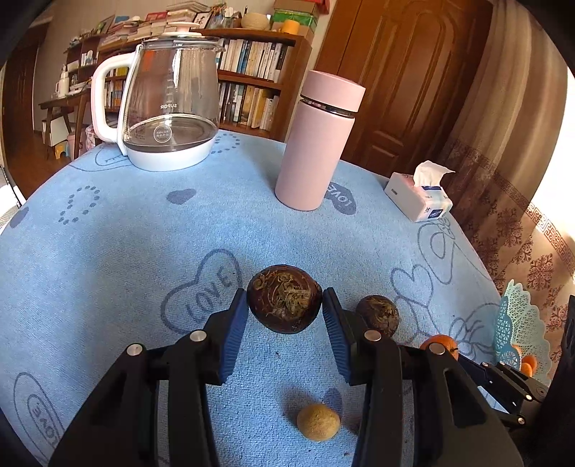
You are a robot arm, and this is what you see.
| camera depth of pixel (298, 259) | 206 mm |
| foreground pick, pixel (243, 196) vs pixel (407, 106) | pixel (243, 196) |
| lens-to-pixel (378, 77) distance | 842 mm |
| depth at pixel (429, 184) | 338 mm |
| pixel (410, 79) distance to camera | 791 mm |
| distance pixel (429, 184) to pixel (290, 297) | 371 mm |
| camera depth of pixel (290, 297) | 110 mm |
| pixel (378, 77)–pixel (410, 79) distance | 180 mm |
